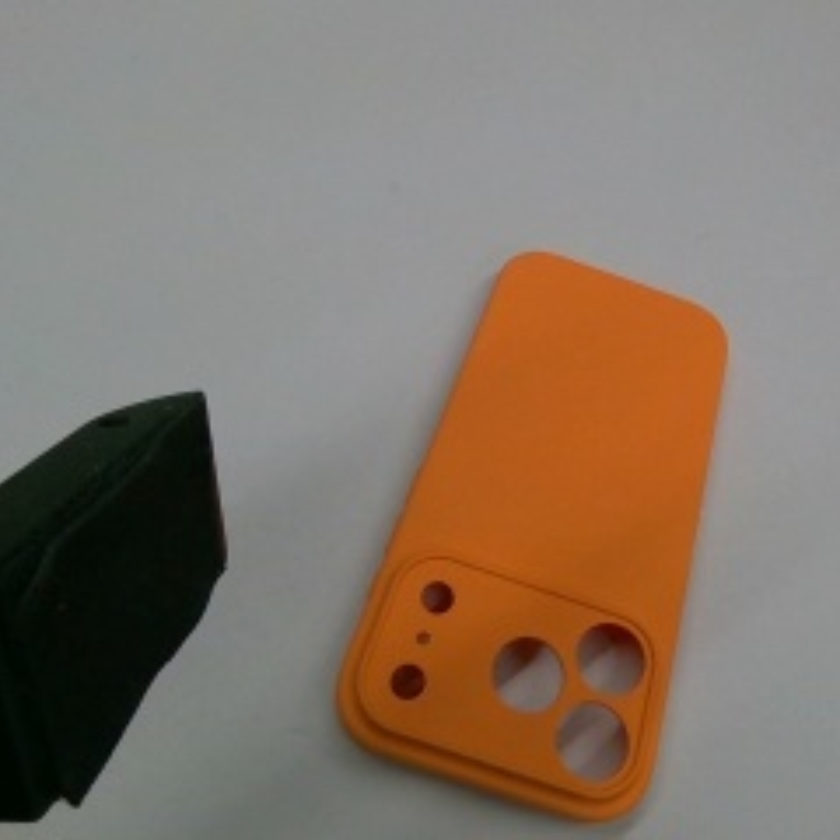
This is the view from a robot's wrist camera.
Question: What's the z-distance of the orange phone case from the camera?
a) 41.1 centimeters
b) 20.2 centimeters
Answer: b) 20.2 centimeters

Question: Do you know how wide the orange phone case is?
a) 7.4 centimeters
b) 3.9 centimeters
c) 1.1 centimeters
d) 2.1 centimeters
Answer: a) 7.4 centimeters

